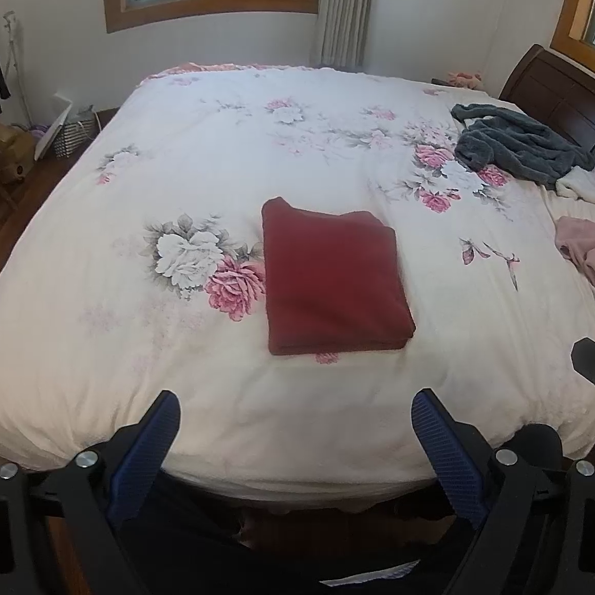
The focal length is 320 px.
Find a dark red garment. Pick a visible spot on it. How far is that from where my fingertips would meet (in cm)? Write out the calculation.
Where the fingertips would meet: pixel (294, 388), depth ≈ 13.1 cm
Dark red garment: pixel (334, 279), depth ≈ 53.1 cm
Forward = object depth - fingertip depth = 53.1 - 13.1 = 40.0 cm
Right of the fingertips ≈ 6.7 cm
Down from the fingertips ≈ -7.8 cm
Straight-line distance = √(forward² + right² + down²) = √(40.0² + 6.7² + (-7.8)²) = 41.3 cm
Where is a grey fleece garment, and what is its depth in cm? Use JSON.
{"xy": [522, 143], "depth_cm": 80.9}
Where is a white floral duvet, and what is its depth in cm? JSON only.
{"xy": [193, 161], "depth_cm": 76.4}
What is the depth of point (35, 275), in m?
0.52
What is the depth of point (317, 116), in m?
0.98
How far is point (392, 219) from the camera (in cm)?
67.0
